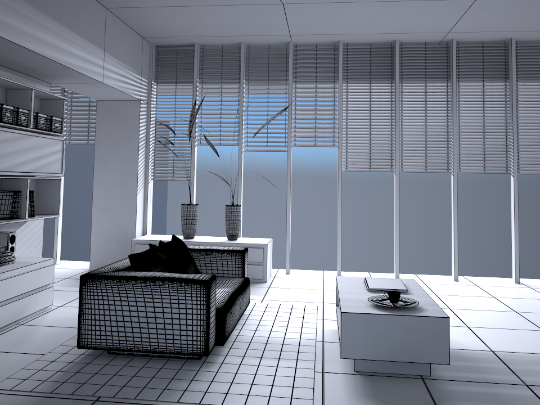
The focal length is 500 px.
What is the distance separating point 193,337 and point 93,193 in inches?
150

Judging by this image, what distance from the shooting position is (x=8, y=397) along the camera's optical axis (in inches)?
110

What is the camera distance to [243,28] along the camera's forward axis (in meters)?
5.90

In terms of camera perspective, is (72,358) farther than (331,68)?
No

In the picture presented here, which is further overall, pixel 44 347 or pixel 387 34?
pixel 387 34

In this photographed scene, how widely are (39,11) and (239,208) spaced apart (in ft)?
10.5

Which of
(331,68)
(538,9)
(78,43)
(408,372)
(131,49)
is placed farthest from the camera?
(331,68)

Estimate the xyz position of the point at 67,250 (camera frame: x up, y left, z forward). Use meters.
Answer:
(-1.31, 5.59, 13.83)

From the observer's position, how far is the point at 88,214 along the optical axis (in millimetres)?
14635

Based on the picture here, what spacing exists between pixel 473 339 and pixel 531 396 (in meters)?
1.03

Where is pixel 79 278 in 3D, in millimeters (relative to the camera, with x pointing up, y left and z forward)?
(-892, 2258, 5975)

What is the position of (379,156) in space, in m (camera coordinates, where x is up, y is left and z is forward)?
(0.60, -1.43, 6.48)

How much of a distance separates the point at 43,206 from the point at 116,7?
2261 mm

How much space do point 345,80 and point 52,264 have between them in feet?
13.6

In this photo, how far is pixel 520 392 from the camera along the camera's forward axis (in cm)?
302

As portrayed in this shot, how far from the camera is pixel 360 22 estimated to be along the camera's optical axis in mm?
5600

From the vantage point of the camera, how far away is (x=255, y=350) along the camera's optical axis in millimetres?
3621

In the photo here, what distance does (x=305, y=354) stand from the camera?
356cm

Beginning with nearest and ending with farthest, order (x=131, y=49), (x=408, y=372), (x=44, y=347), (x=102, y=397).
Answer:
(x=102, y=397) < (x=408, y=372) < (x=44, y=347) < (x=131, y=49)

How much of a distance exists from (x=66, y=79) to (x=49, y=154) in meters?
0.85

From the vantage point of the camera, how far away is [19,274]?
13.3ft

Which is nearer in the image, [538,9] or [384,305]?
[384,305]

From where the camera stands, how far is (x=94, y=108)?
6.90 metres
